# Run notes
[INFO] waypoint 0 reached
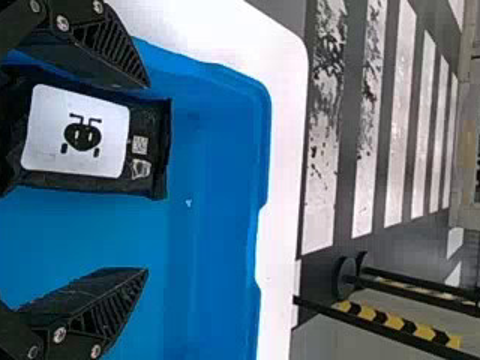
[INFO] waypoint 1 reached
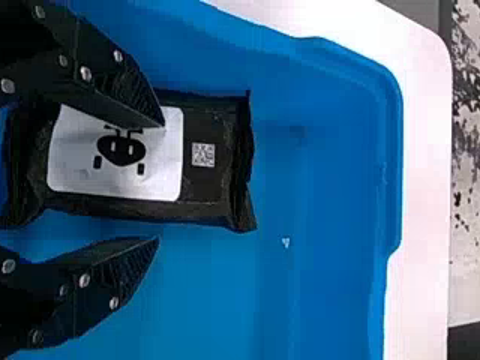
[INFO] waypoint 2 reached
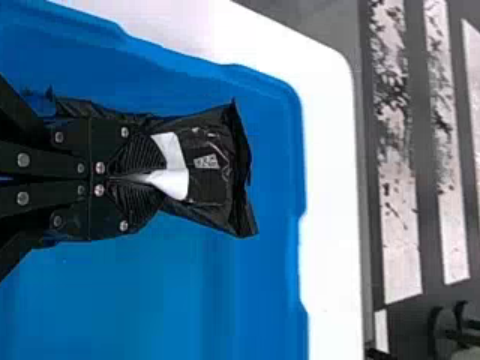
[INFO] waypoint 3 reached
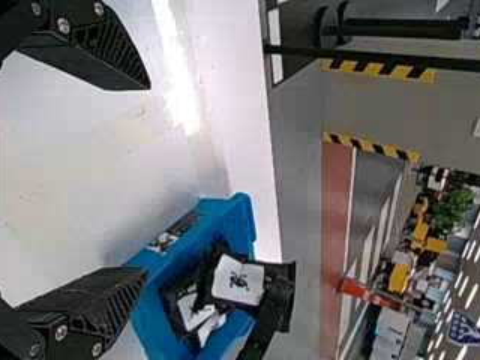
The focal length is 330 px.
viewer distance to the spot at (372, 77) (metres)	2.24
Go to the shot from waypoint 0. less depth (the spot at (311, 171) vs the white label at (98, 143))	white label at (98, 143)
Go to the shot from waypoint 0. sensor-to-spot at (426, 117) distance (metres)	3.91
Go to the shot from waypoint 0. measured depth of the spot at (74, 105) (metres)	0.23
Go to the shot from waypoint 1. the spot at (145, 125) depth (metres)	0.19
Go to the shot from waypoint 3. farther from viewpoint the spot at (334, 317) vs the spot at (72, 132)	spot at (334, 317)
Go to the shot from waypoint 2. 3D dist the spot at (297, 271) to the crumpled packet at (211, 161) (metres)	0.16
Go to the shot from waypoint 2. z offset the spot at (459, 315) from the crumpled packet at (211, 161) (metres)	1.96
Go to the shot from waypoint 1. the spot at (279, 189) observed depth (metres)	0.25
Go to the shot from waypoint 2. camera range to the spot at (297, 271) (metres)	0.28
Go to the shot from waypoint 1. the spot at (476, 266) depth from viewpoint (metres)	1.62
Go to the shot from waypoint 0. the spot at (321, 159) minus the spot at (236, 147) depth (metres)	1.72
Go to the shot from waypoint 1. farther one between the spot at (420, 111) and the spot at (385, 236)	spot at (420, 111)
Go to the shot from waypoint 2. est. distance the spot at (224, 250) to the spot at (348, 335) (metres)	0.22
